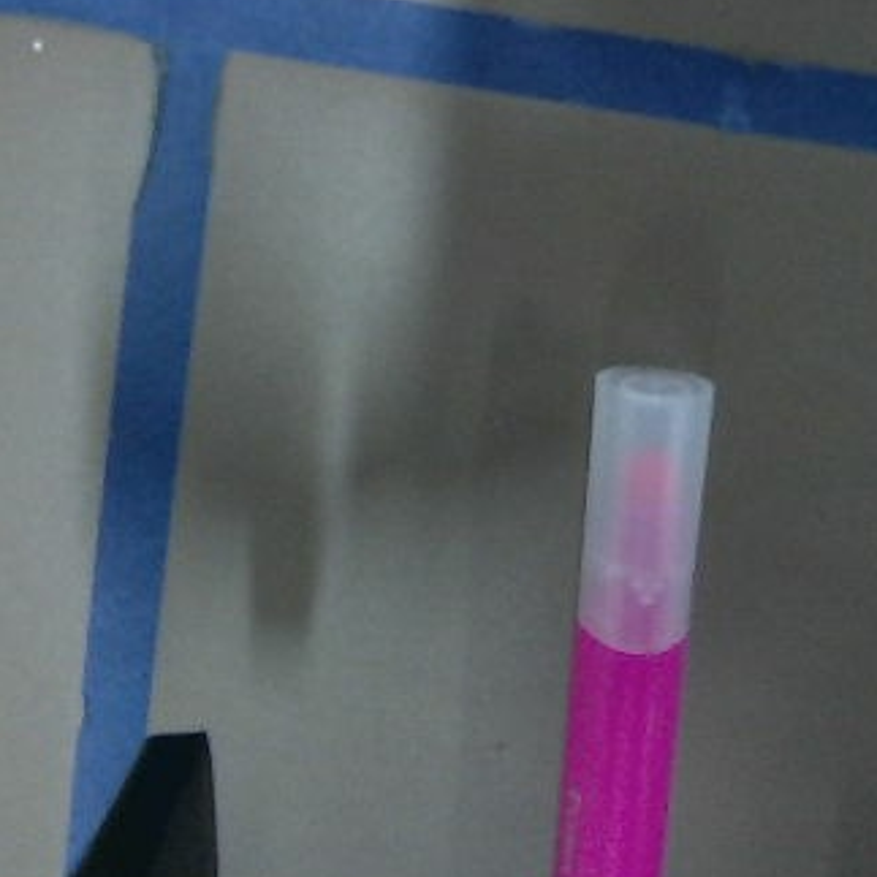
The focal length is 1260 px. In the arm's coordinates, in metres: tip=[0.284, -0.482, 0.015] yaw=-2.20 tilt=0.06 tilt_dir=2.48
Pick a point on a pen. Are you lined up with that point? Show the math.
Pen: at (633, 742)
Where the gripper would land: (567, 679)
Gap right in the picture ≈ 0.009 m
Gap up in the picture ≈ -0.008 m
Picture right, in the arm's axes = (cos(yaw), sin(yaw)) = (cos(-2.20), sin(-2.20)) = (-0.589, -0.808)
Picture up, in the arm's axes = (-sin(yaw), cos(yaw)) = (0.808, -0.589)
Move = gap right × picture right + gap up × picture up = 0.009 × (-0.589, -0.808) + (-0.008) × (0.808, -0.589) = (-0.012, -0.003) m
Target = tip + move = (0.284, -0.482) + (-0.012, -0.003) = (0.272, -0.485) m
Length of the move = √((-0.012)² + (-0.003)²) = 0.012 m
Lined up (within 0.02 m)? 0.012 < 0.02, so yes
